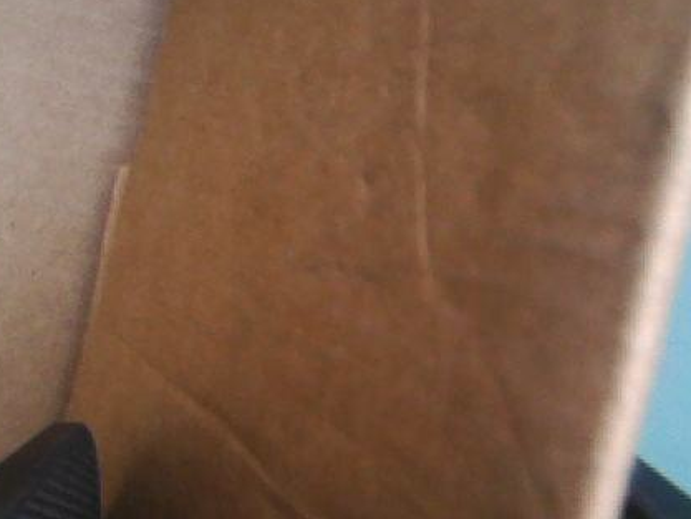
Operator: What's the distance between the point at (229, 188) and the spot at (372, 242)? (Unit: cm)
Robot: It comes to 3.3 cm.
Operator: Compare the depth of the point at (338, 441) and the point at (83, 224); which is closer to the camera?
Robot: The closer one is the point at (338, 441).
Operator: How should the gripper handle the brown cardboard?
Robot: Grip it gently by its edge so that it doesn't get crushed or bent further.
Operator: Which is further into the scene, the point at (322, 415) or the point at (625, 111)?
Robot: Looks like the point at (322, 415).
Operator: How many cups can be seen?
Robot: None
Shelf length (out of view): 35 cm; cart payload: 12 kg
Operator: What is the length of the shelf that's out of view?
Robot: 35 cm
Operator: Give the depth of the spot at (372, 242) relative to the camera. (Unit: cm)
Robot: The camera is 9.0 cm from the spot at (372, 242).
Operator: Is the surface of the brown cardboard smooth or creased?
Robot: Creased
